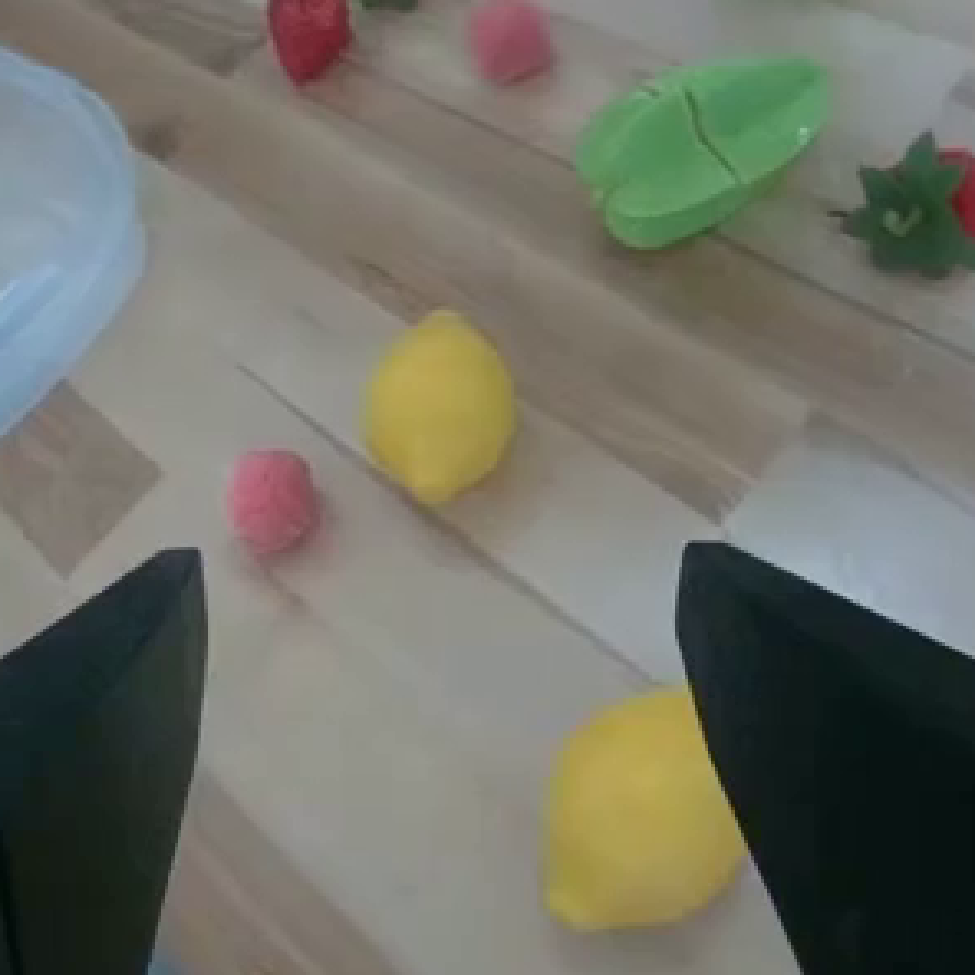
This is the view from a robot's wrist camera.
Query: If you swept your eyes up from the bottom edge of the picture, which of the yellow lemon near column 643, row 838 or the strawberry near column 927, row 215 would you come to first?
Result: the yellow lemon
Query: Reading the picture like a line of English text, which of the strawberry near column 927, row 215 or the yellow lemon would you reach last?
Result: the strawberry
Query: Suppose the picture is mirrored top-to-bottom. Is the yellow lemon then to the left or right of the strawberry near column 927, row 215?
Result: left
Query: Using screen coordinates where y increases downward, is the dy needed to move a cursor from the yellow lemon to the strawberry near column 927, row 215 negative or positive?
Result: negative
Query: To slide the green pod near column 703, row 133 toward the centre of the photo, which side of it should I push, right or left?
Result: right
